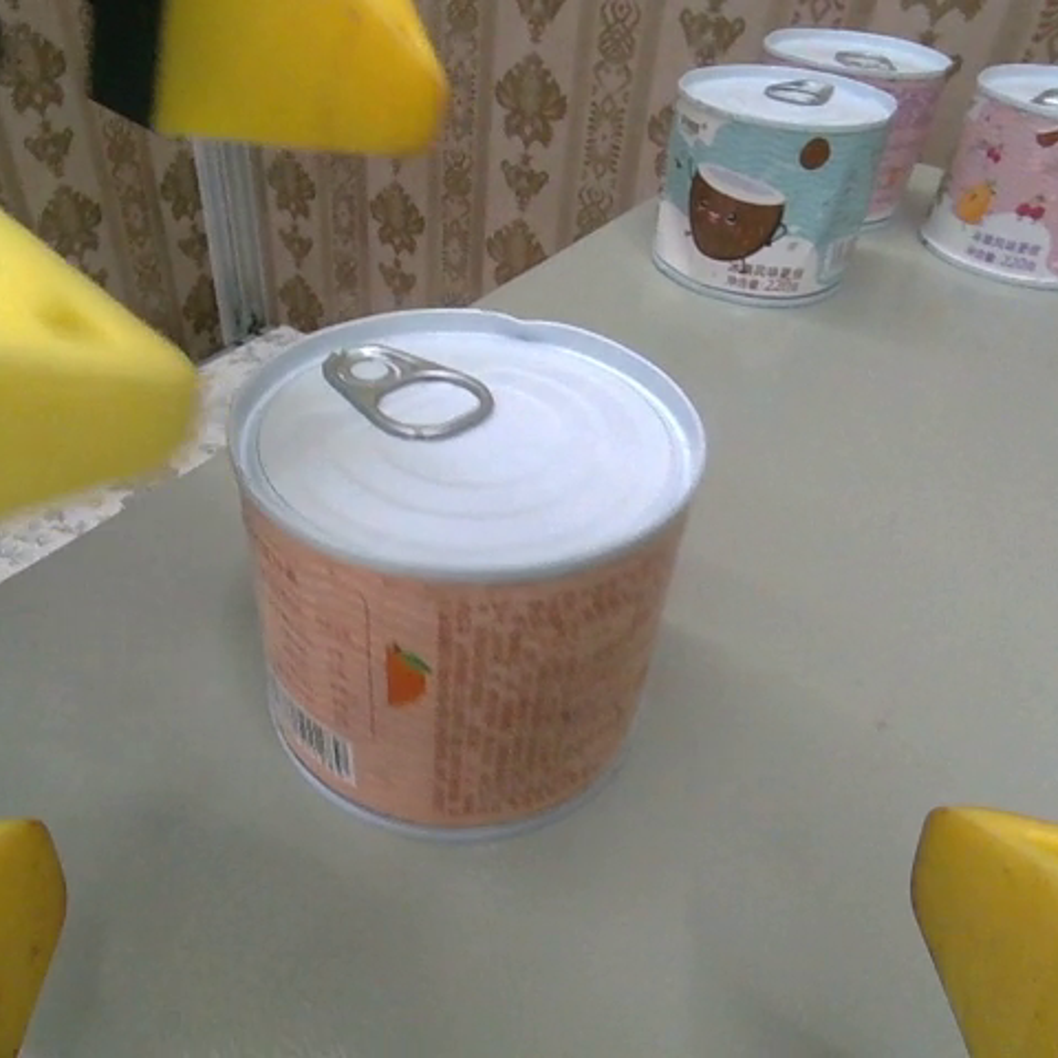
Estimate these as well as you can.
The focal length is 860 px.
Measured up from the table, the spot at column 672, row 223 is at 0.018 m.
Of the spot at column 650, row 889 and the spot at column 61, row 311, the spot at column 650, row 889 is lower.
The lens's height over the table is 0.138 m.
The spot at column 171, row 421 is 0.085 m above the table.
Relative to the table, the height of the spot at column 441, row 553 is 0.060 m.
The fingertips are 0.050 m off the table.
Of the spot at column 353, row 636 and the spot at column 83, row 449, the spot at column 353, row 636 is lower.
